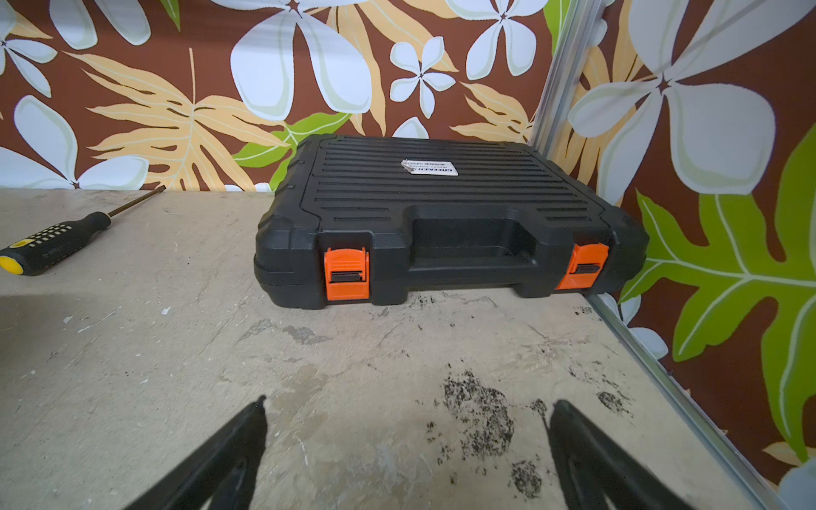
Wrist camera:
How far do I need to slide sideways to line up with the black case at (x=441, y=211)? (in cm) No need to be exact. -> Maybe 3 cm to the right.
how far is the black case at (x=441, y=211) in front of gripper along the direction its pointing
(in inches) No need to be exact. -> I'd say 8 in.
